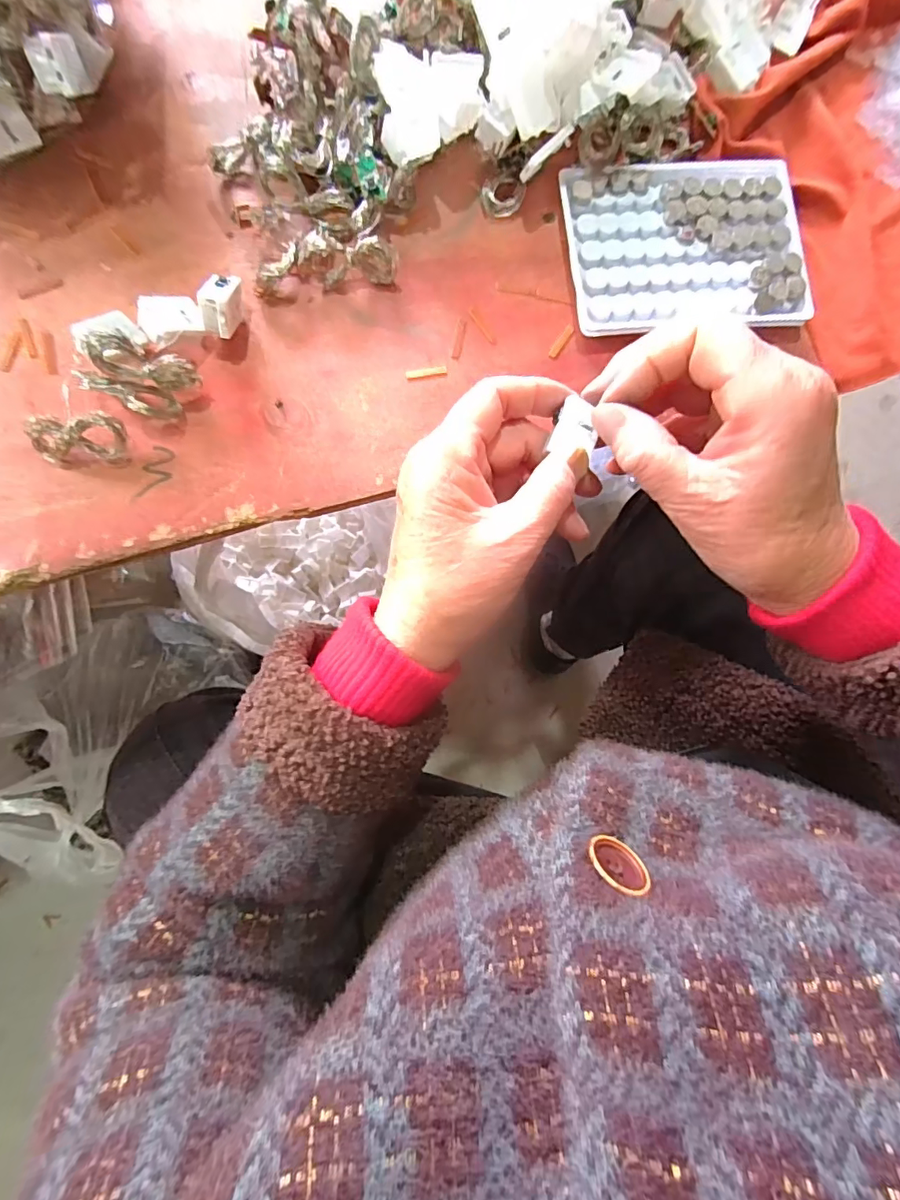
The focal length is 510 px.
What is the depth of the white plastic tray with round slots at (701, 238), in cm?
27.7
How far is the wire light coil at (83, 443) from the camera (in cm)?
24.4
